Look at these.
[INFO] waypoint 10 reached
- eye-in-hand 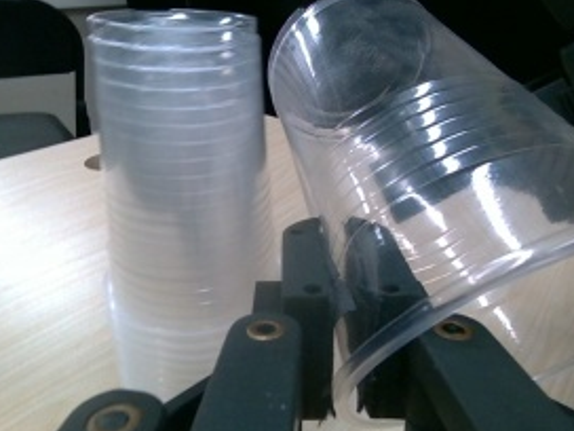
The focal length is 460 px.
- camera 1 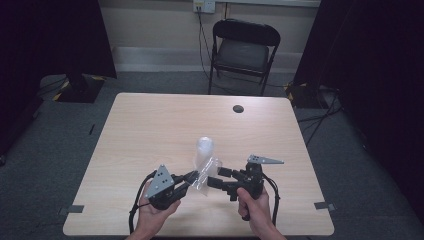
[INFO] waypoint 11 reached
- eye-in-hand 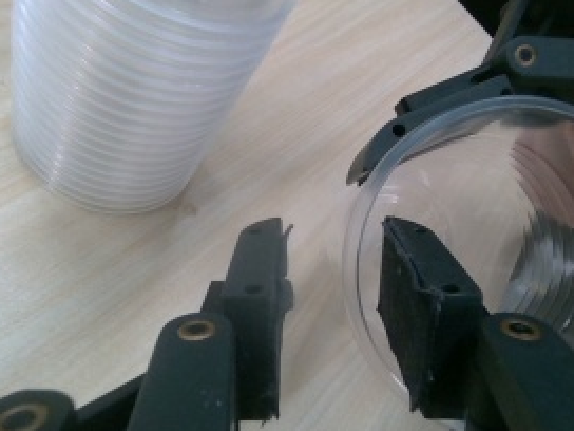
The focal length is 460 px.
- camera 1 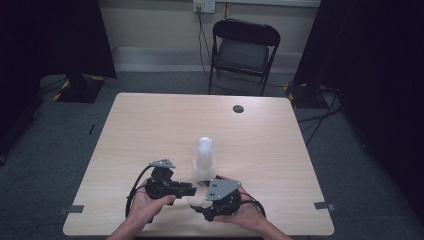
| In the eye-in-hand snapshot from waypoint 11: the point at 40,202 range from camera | 0.164 m. |
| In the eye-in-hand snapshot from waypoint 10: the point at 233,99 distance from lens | 0.141 m. |
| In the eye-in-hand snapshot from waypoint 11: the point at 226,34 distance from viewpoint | 0.116 m. |
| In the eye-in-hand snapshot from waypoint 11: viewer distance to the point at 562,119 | 0.112 m. |
